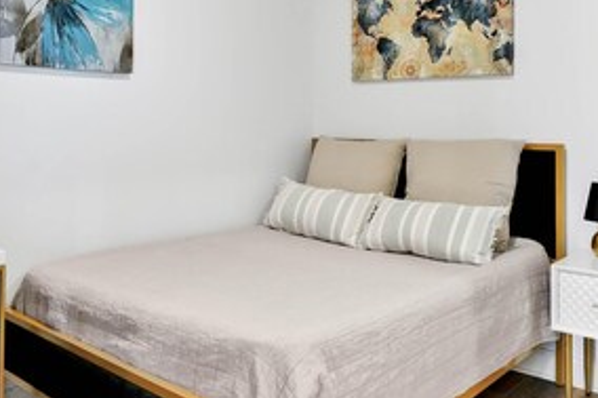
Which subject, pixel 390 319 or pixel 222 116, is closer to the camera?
pixel 390 319

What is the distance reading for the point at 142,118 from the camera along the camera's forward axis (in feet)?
9.42

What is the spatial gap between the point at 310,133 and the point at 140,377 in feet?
7.38

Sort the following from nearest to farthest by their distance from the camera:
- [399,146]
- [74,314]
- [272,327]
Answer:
1. [272,327]
2. [74,314]
3. [399,146]

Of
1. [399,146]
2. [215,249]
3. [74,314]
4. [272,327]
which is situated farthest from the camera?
[399,146]

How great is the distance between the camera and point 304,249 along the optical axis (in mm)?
2868

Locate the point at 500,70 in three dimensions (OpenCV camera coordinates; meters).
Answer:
(0.95, -0.62, 3.10)

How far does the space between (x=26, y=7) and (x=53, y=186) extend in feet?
2.35

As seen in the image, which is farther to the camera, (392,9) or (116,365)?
(392,9)

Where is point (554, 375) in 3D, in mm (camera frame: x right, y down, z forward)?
(1125, 763, 3104)

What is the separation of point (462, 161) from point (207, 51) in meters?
1.34

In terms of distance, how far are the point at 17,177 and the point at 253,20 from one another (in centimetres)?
157

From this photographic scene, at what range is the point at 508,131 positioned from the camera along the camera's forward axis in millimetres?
3133

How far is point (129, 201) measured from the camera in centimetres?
286

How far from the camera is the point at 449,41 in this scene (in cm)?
324

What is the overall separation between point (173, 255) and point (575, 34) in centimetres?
200

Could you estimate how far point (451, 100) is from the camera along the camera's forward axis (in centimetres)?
330

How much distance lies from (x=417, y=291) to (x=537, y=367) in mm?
1235

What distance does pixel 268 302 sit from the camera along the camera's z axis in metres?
2.05

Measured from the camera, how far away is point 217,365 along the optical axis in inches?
69.7

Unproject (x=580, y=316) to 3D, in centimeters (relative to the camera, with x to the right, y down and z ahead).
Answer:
(108, 44, 268)

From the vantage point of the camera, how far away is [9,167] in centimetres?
240
